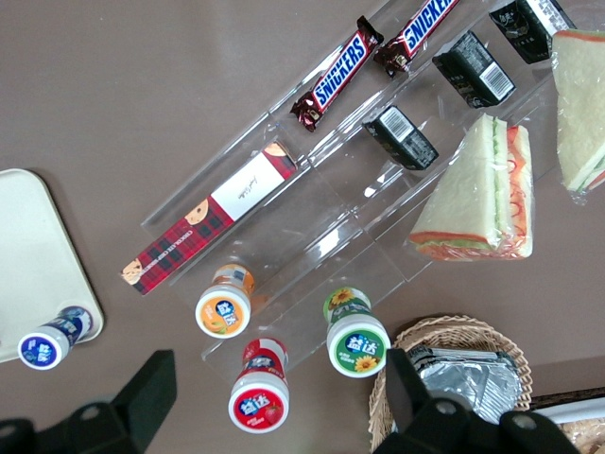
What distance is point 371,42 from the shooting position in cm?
42.4

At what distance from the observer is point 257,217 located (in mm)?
518

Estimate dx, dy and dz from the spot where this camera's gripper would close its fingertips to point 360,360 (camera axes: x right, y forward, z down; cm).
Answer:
(5.7, 16.2, 6.3)

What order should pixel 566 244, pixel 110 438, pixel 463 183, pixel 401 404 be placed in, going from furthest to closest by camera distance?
pixel 566 244 > pixel 463 183 > pixel 401 404 > pixel 110 438

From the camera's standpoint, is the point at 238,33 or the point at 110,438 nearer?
the point at 110,438

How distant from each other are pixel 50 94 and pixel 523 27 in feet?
1.83

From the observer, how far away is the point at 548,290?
564 millimetres

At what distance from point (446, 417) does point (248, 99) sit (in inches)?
18.07

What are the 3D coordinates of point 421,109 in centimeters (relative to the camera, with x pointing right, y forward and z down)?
(15.3, 48.5, -15.8)

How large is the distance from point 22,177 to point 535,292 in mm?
768

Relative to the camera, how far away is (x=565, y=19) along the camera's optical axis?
33.9 cm

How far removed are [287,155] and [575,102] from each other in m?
0.27

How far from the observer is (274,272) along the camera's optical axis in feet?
1.76

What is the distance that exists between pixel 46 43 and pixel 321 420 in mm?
677

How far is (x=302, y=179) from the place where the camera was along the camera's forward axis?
50.6 centimetres

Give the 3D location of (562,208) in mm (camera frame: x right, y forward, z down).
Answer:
(377, 532, -28)

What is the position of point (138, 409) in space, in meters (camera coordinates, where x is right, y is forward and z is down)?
(-0.051, 0.109, 0.055)

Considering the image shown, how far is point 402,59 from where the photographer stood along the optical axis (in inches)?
17.09

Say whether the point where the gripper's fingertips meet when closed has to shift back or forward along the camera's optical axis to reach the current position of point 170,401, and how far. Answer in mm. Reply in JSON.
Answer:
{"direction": "back", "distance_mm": 20}

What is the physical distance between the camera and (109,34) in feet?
1.49

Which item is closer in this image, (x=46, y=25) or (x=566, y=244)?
(x=46, y=25)

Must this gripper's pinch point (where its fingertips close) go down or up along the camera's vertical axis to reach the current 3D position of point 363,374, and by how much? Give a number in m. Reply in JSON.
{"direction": "down", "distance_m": 0.076}

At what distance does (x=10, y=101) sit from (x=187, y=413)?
52.4 centimetres

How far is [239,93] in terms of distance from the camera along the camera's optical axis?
1.567 feet

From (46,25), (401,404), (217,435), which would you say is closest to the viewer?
(401,404)

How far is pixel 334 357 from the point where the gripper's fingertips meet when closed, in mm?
175

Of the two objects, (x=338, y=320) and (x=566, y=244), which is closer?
(x=338, y=320)
